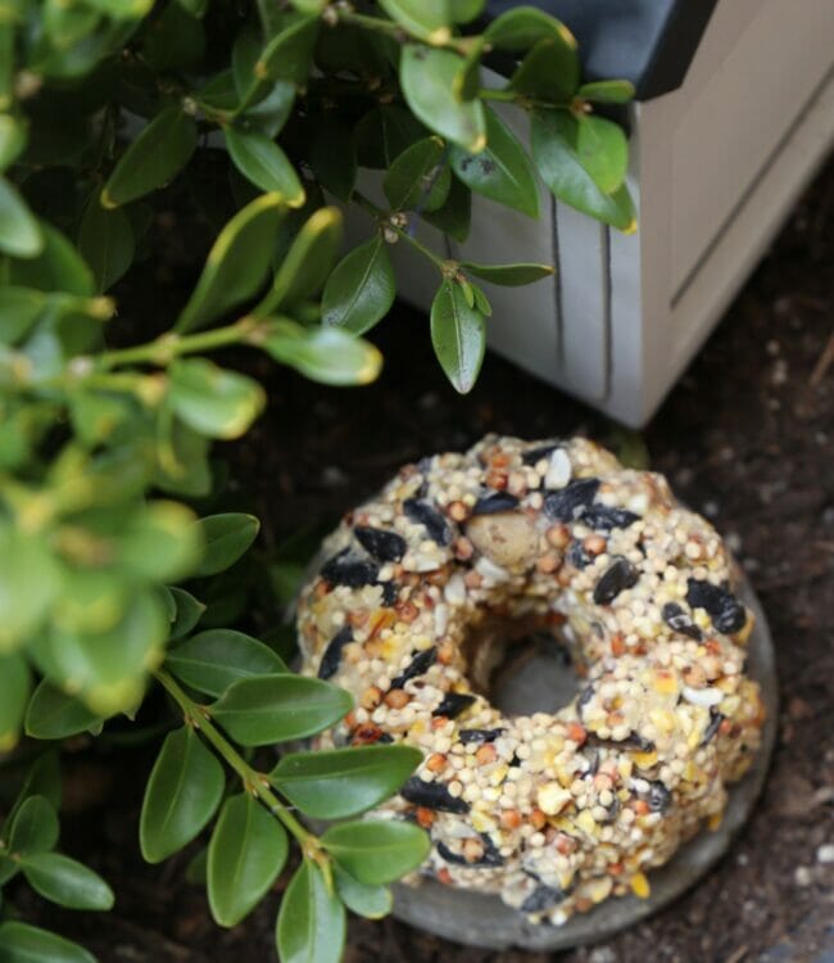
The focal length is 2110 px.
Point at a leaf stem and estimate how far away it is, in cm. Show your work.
Pixel: (239, 764)
Edges: (157, 669), (321, 859)
Apparent size = sqrt((321 - 157)**2 + (859 - 669)**2) = 251 px
True size ~ 4.5 cm
Distance from the camera = focal length * true size / apparent size = 2110 * 4.5 / 251 = 37.8 cm
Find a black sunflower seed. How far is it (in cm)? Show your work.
Pixel: (433, 796)
Edges: (403, 786), (468, 809)
Apparent size = sqrt((468 - 403)**2 + (809 - 786)**2) = 69 px
True size ~ 1.3 cm
Distance from the camera = focal length * true size / apparent size = 2110 * 1.3 / 69 = 39.8 cm
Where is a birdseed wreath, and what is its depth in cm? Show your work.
Pixel: (615, 632)
Edges: (422, 462), (657, 863)
Apparent size = sqrt((657 - 422)**2 + (863 - 462)**2) = 465 px
True size ~ 9.2 cm
Distance from the camera = focal length * true size / apparent size = 2110 * 9.2 / 465 = 41.7 cm
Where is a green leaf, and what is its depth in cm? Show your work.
Pixel: (343, 778)
Edges: (277, 789), (418, 764)
Apparent size = sqrt((418 - 277)**2 + (789 - 764)**2) = 143 px
True size ~ 2.5 cm
Distance from the camera = focal length * true size / apparent size = 2110 * 2.5 / 143 = 36.9 cm
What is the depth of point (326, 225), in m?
0.33
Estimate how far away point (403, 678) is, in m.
0.41
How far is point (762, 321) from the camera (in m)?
0.54
